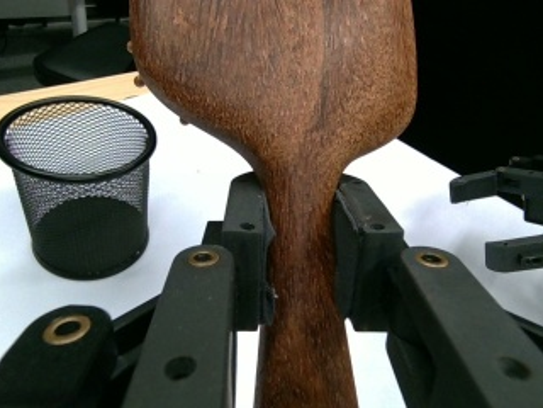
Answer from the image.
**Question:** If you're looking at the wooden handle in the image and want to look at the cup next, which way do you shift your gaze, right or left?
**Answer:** Left.

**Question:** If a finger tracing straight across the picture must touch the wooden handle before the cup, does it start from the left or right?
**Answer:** Right.

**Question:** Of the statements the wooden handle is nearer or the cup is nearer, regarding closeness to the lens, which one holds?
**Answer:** The wooden handle is nearer.

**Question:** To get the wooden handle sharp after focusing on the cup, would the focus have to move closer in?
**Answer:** Yes.

